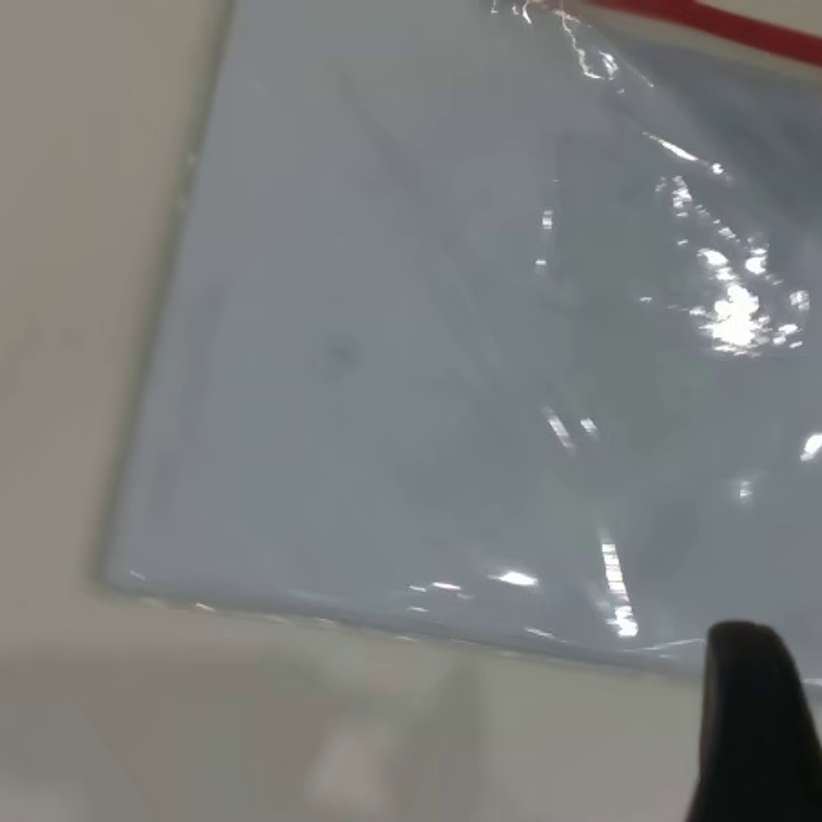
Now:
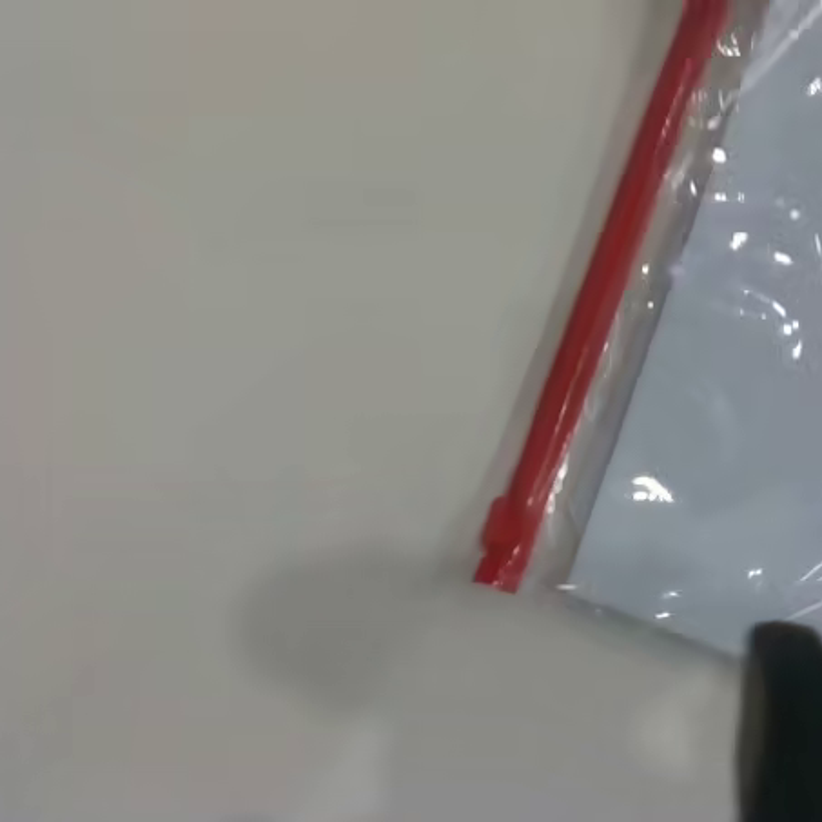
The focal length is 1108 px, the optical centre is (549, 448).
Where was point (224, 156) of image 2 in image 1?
[154, 170]
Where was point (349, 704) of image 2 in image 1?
[113, 576]
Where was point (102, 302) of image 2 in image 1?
[28, 238]
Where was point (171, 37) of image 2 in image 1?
[145, 78]
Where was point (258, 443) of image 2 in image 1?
[110, 372]
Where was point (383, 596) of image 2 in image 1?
[166, 507]
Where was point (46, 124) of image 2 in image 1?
[31, 104]
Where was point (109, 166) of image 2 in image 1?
[68, 147]
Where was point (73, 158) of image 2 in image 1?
[43, 133]
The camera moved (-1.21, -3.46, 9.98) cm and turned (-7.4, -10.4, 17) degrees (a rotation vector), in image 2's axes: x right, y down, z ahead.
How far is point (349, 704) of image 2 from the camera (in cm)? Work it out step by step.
Match in image 1: (113, 576)
Lens distortion: small
Corrected for the turn = (113, 576) rotated by (7.4, 10.4, -17) degrees = (365, 517)
Parallax in y = 517 - 704 = -187 px
Pixels from centre = 517 - 448 = 69 px
Depth = (focal length * move down - pixels from centre * move ahead) / parallax = (1108 * (-3.46) - 69 * 9.98) / (-187) = (-3833.68 - 688.62) / (-187) = -4522.3 / (-187) = 24.2 cm
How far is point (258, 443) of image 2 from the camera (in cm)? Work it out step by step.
Match in image 1: (110, 372)
Lens distortion: small
Corrected for the turn = (110, 372) rotated by (7.4, 10.4, -17) degrees = (300, 334)
Parallax in y = 334 - 443 = -109 px
Pixels from centre = 334 - 448 = -114 px
Depth = (focal length * move down - pixels from centre * move ahead) / parallax = (1108 * (-3.46) - (-114) * 9.98) / (-109) = (-3833.68 - (-1137.72)) / (-109) = -2695.96 / (-109) = 24.7 cm
